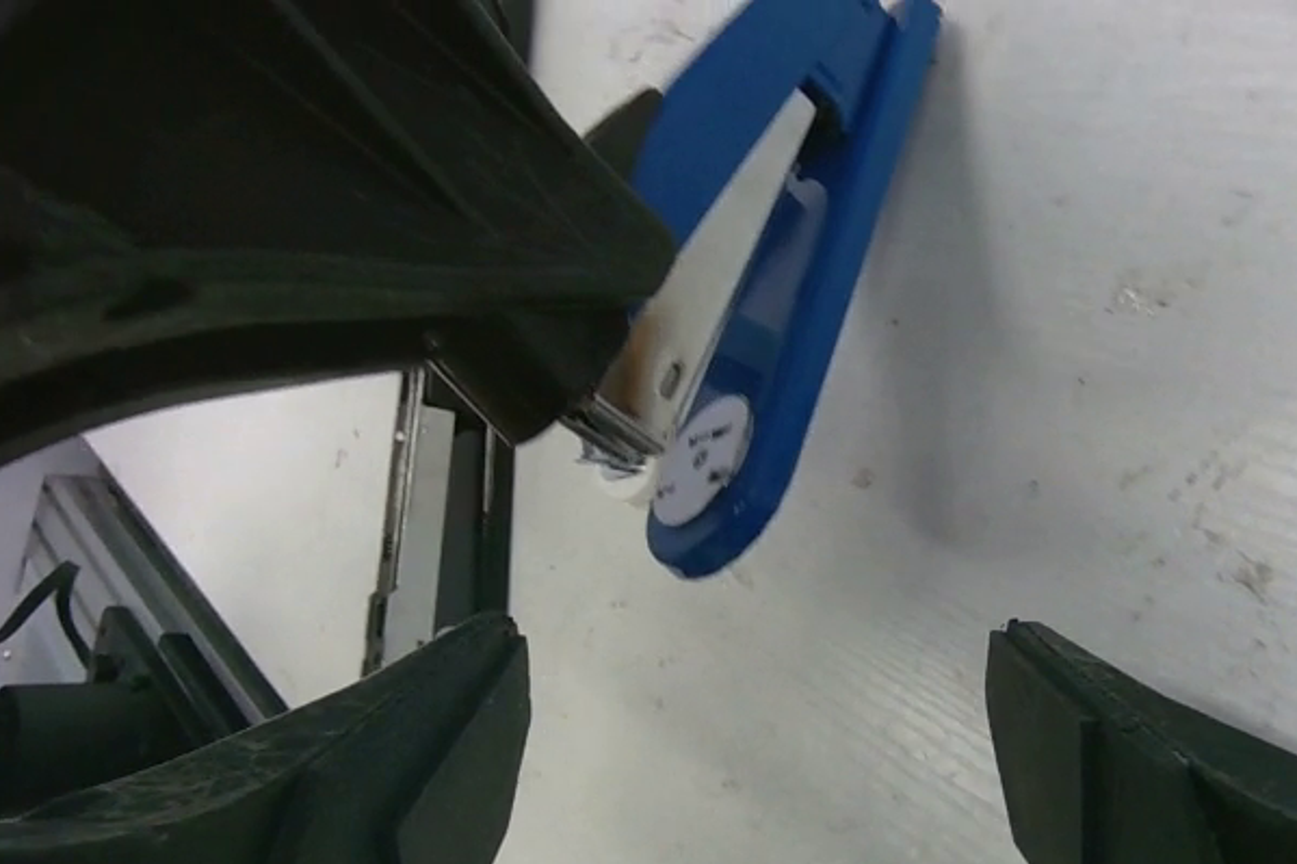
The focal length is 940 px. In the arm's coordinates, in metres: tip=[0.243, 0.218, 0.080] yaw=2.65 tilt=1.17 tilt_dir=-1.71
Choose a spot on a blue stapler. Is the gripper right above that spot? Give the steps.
Blue stapler: pixel (787, 174)
Where the gripper would land: (978, 644)
Error right in the image ≈ -0.019 m
Error up in the image ≈ 0.100 m
Image right, in the arm's axes = (cos(yaw), sin(yaw)) = (cos(2.65), sin(2.65)) = (-0.882, 0.472)
Image up, in the arm's axes = (-sin(yaw), cos(yaw)) = (-0.472, -0.882)
Move = error right · image right + error up · image up = -0.019 · (-0.882, 0.472) + 0.100 · (-0.472, -0.882) = (-0.030, -0.097) m
New position = tip + move = (0.243, 0.218) + (-0.030, -0.097) = (0.213, 0.121) m
Length of the move = √((-0.030)² + (-0.097)²) = 0.102 m
Lined up (within 0.02 m)? 0.102 ≥ 0.02, so no
